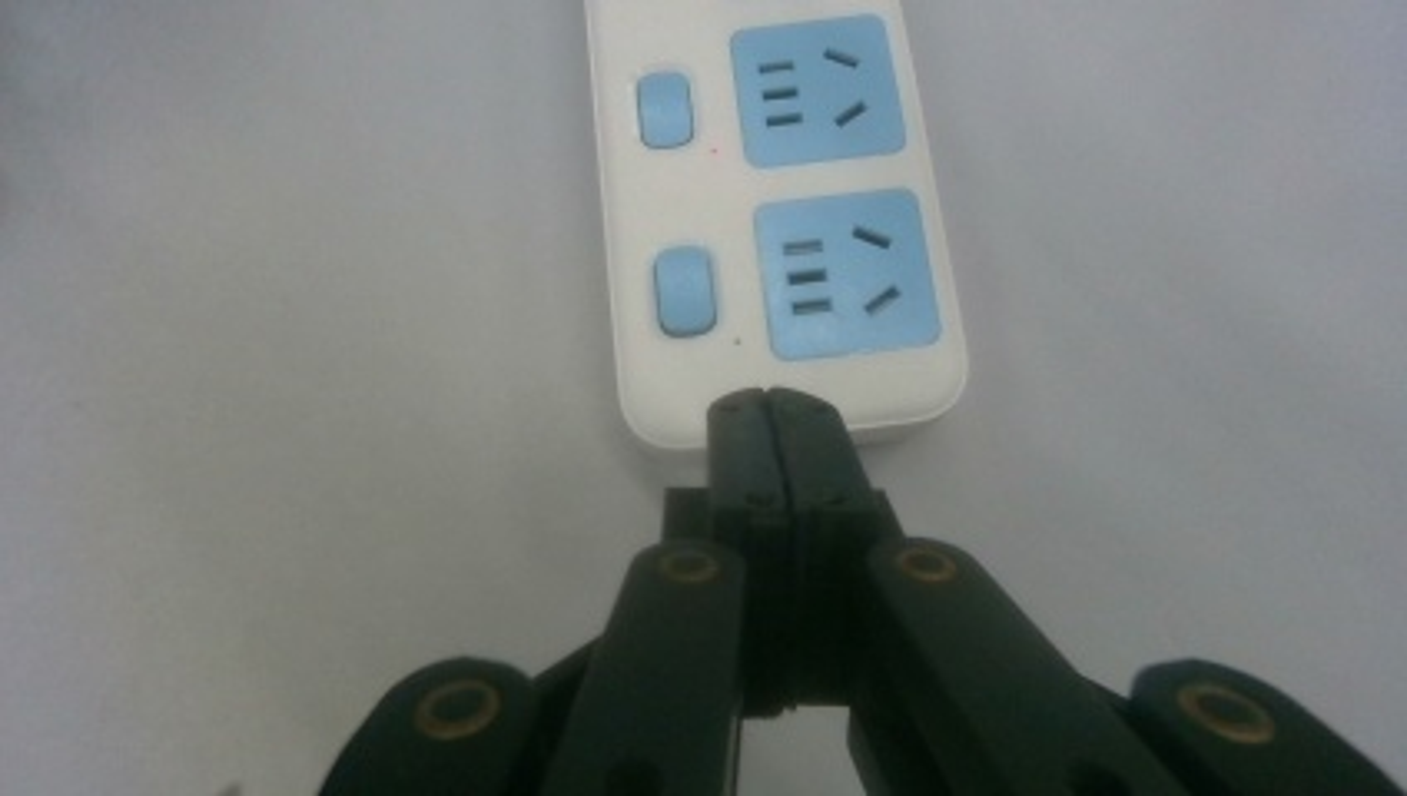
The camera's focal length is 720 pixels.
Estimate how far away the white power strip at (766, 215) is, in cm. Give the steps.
Actual span ≈ 7.1 cm
Edges: (604, 228), (938, 202)
Span in the image = √((938 - 604)² + (228 - 202)²) = 335 px
Depth = focal length · actual span / span in the image = 720 · 7.1 / 335 = 15.3 cm
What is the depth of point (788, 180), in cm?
15.2
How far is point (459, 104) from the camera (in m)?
0.19
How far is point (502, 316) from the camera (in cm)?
17.9
